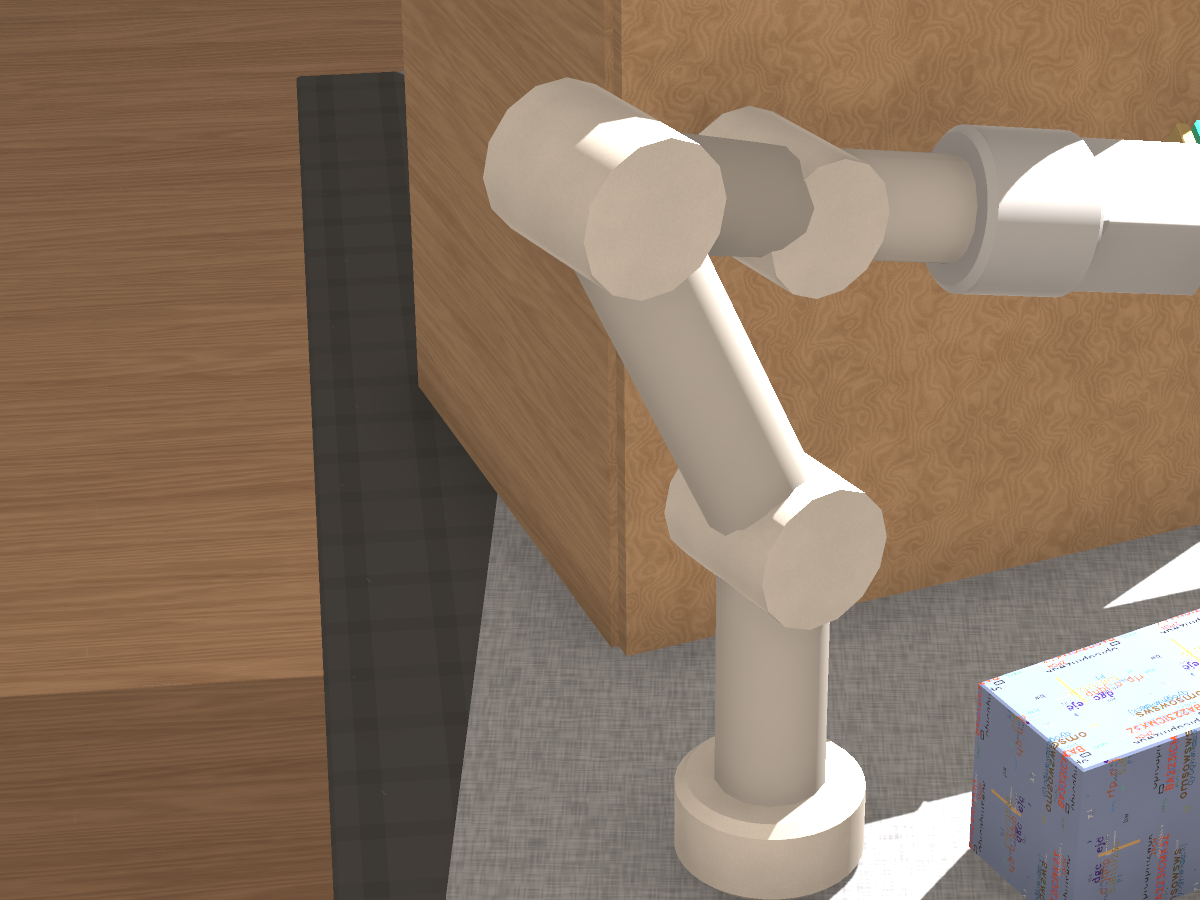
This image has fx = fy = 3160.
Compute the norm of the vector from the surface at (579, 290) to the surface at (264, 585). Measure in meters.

1.54 metres

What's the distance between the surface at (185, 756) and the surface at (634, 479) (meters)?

1.34 metres

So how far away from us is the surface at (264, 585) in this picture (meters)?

2.76 metres

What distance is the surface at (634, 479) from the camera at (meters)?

1.27 metres

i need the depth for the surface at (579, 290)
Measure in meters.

1.26 metres

